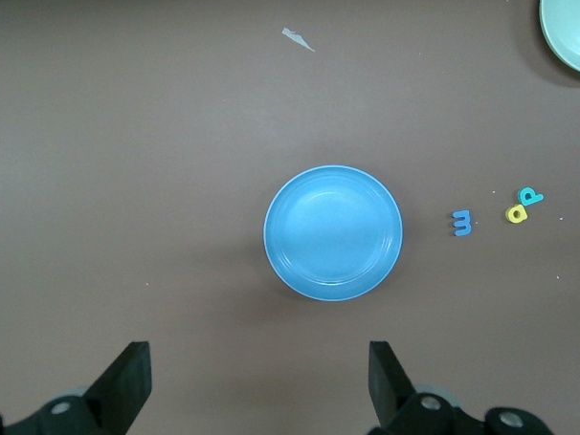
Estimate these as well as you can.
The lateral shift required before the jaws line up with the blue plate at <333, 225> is 8.2 cm right.
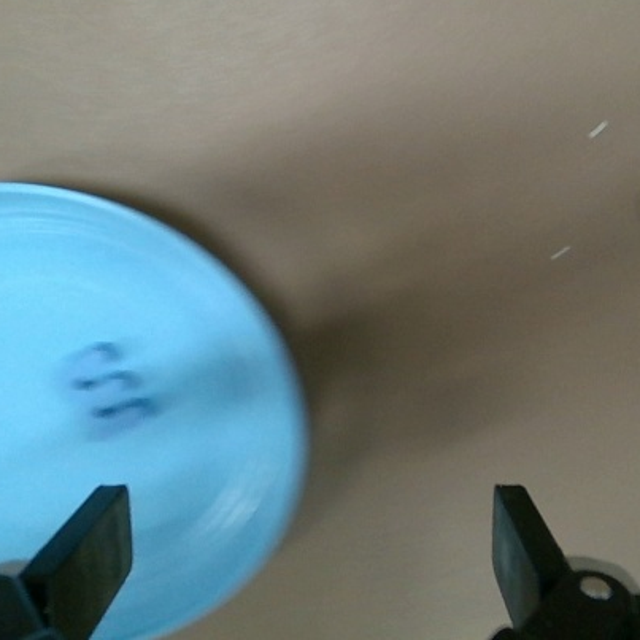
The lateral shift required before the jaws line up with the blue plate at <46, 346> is 10.8 cm left.
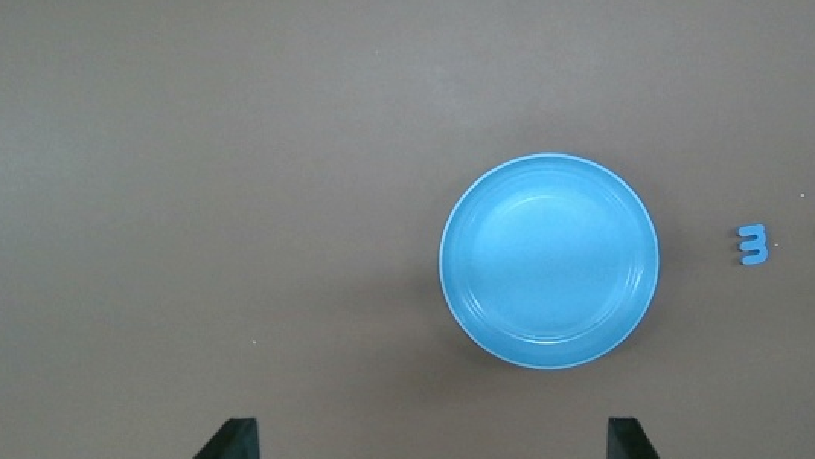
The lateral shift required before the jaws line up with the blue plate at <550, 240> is 8.2 cm right.
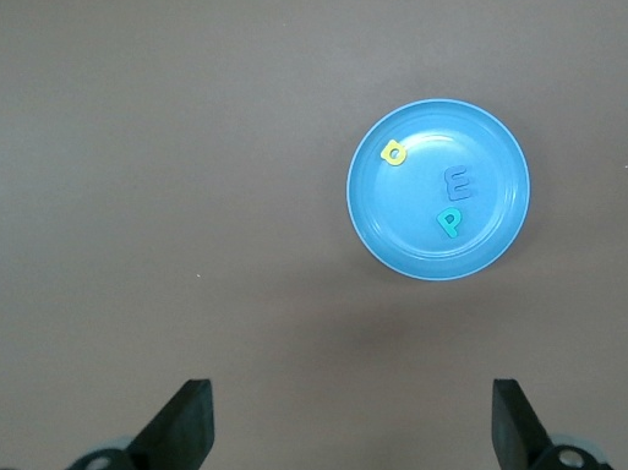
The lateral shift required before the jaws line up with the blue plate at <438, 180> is 7.0 cm right.
